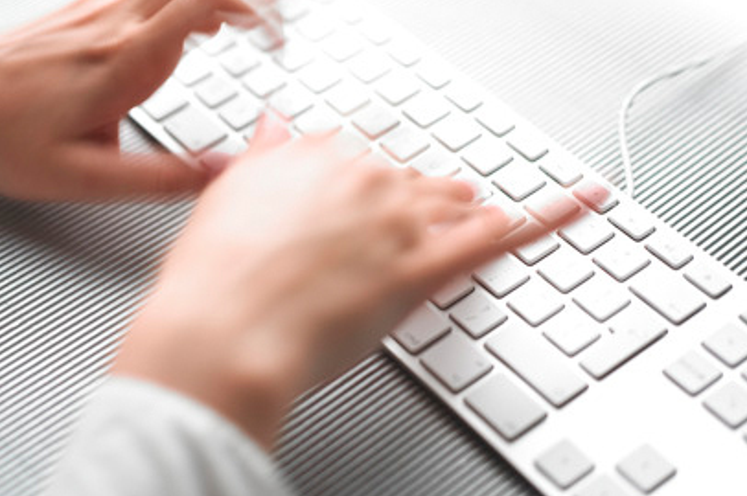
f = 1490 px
what depth is the keycap located at <536, 362> at
No need to be exact.
Answer:
Roughly 57 cm from the viewpoint.
From the camera, how far is point <689, 10>? No need to be exact.
Answer:
About 73 cm from the camera.
Point <632, 267> is how far from the camera? No need to be exact.
Answer:
59 cm from the camera.
